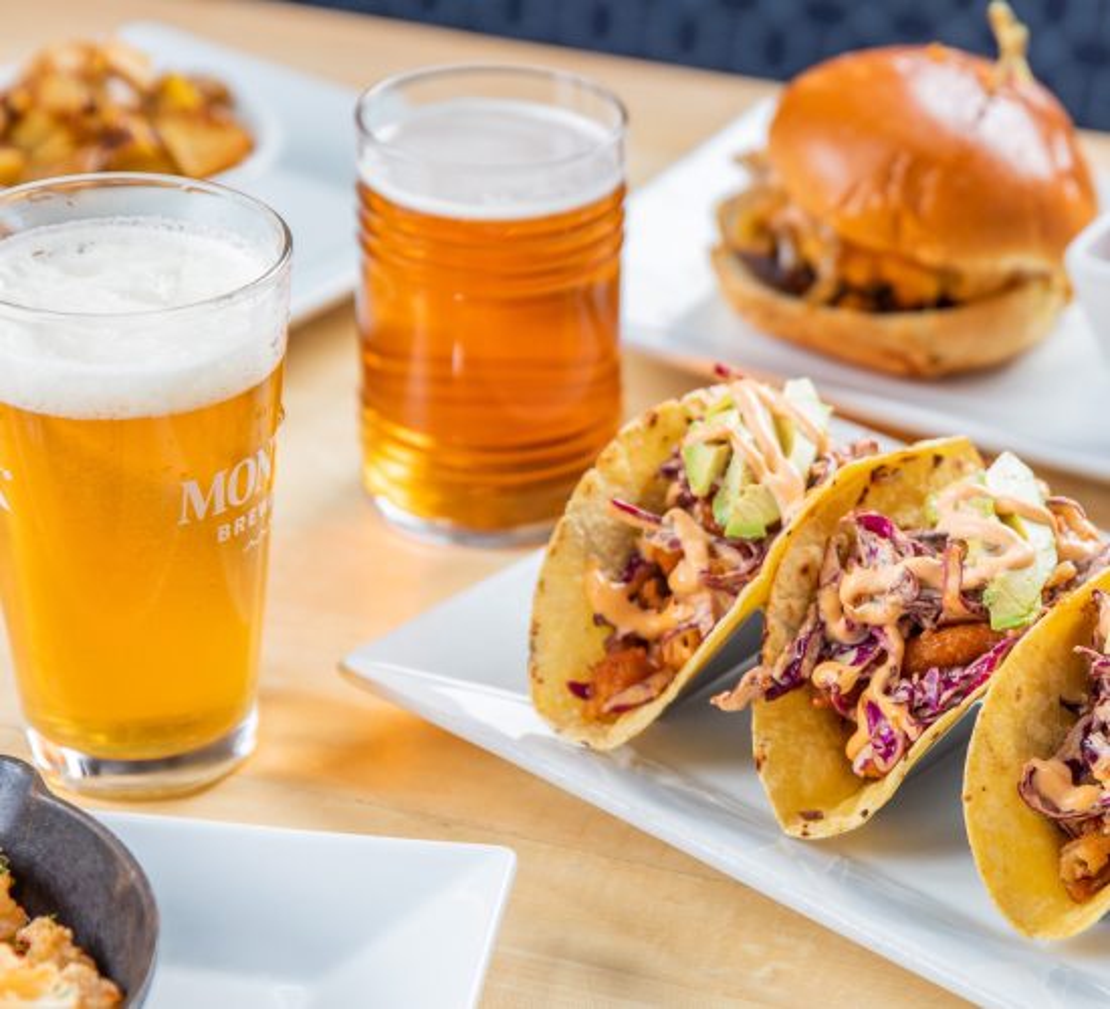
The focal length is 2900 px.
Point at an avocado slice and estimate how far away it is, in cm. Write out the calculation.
Location: (1024, 580)
Opposite edges: (1014, 455), (1020, 626)
Span in the image = sqrt((1020 - 1014)^2 + (626 - 455)^2) = 171 px
Physical span: about 4.0 cm
Distance from the camera = focal length * physical span / span in the image = 2900 * 4.0 / 171 = 67.8 cm
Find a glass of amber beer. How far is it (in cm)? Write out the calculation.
Location: (487, 293)
Opposite edges: (475, 539), (495, 67)
Span in the image = sqrt((495 - 475)^2 + (539 - 67)^2) = 472 px
Physical span: about 13.6 cm
Distance from the camera = focal length * physical span / span in the image = 2900 * 13.6 / 472 = 83.6 cm
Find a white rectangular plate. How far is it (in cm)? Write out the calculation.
Location: (285, 156)
Opposite edges: (164, 25), (354, 287)
Span in the image = sqrt((354 - 164)^2 + (287 - 25)^2) = 324 px
Physical span: about 11.7 cm
Distance from the camera = focal length * physical span / span in the image = 2900 * 11.7 / 324 = 104.7 cm
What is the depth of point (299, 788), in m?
0.736
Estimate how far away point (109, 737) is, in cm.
71.5
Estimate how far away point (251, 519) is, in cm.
70.8
